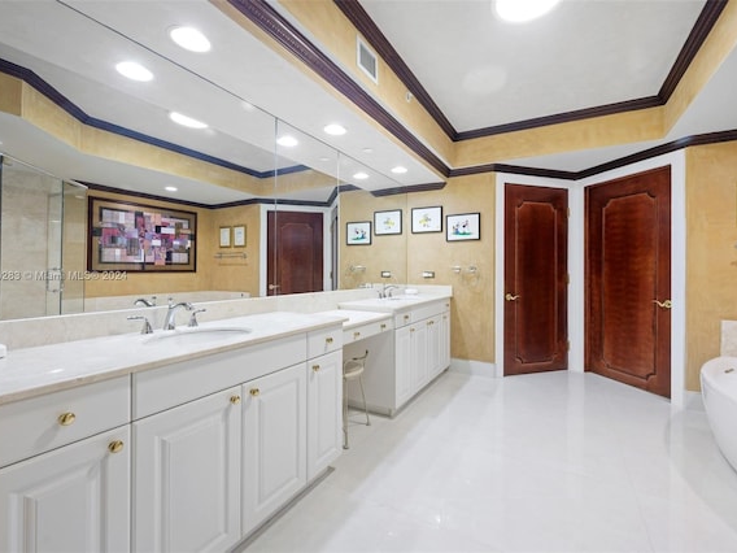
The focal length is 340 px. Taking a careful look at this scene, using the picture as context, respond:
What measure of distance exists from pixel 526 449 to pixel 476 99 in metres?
2.87

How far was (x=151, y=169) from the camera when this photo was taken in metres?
1.74

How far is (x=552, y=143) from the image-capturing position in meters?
3.38

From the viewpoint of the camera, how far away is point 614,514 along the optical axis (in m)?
1.68

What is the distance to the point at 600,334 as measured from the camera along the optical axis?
152 inches

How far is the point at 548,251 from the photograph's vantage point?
396 centimetres

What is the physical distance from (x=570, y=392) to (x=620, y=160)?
245 cm

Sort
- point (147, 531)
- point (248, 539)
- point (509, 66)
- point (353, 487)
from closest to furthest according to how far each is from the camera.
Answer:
point (147, 531)
point (248, 539)
point (353, 487)
point (509, 66)

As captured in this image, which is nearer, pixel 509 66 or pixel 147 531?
pixel 147 531

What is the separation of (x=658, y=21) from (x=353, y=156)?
223 cm

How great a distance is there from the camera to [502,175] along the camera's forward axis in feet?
12.5

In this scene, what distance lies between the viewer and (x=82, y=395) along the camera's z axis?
96 cm

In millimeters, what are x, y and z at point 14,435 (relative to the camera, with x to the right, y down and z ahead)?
(-850, 383, 844)

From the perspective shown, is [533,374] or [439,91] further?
[533,374]

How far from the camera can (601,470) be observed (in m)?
2.05

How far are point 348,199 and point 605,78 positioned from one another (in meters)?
2.34

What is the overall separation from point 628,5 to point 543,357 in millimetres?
3284

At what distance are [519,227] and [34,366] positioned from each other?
13.2ft

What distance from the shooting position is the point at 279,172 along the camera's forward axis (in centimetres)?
244

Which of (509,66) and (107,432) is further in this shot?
(509,66)

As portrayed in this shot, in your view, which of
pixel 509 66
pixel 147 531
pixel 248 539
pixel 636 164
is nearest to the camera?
pixel 147 531

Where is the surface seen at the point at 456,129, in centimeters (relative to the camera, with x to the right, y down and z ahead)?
(97, -163, 376)

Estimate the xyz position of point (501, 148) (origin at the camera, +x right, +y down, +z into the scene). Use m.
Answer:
(1.44, -1.38, 3.66)
